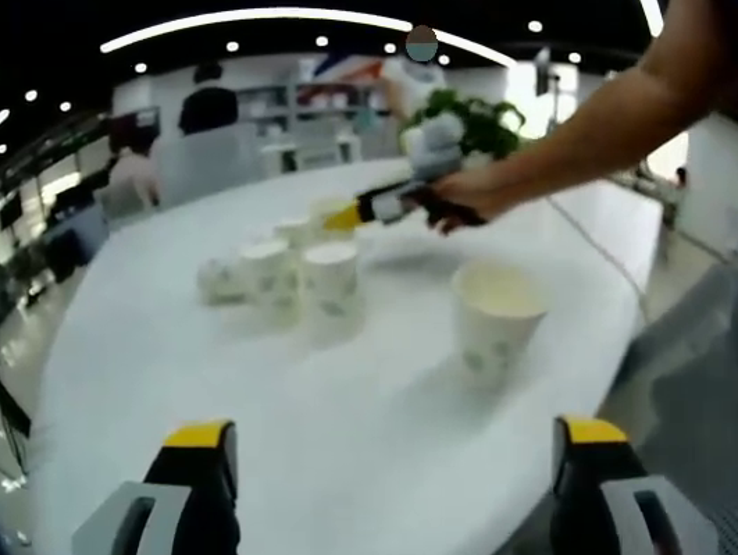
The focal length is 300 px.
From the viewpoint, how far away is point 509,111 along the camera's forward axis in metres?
0.68

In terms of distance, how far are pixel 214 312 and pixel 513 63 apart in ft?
21.52

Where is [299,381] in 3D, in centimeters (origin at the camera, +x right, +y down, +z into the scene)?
(-6.1, 8.9, 23.9)

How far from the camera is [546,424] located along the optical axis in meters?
0.18

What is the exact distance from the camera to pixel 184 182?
0.93 m

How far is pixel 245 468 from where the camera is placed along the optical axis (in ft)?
0.54

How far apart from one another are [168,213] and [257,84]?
468.4cm

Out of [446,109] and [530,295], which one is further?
[446,109]

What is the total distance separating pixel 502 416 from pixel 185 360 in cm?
30.5

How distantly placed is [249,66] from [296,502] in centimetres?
569.9

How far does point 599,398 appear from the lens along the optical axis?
18.8 centimetres

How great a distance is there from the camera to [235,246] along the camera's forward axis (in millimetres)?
507

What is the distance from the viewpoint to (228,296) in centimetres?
34.6

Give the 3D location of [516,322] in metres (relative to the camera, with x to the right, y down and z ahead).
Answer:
(0.093, 0.027, 0.170)

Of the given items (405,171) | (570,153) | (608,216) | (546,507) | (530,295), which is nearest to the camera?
(546,507)

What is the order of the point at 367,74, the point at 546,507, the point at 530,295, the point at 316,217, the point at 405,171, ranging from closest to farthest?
1. the point at 546,507
2. the point at 530,295
3. the point at 316,217
4. the point at 405,171
5. the point at 367,74

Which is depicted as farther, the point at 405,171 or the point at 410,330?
the point at 405,171

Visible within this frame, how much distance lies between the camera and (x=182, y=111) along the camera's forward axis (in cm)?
165.1

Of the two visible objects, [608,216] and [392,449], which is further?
[608,216]

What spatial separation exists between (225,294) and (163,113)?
5.10 m

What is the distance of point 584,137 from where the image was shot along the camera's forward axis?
0.22 meters

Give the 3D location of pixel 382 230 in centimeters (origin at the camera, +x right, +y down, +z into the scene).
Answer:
(2.5, -8.6, 53.2)

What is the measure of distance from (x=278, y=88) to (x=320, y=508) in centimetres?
567.5
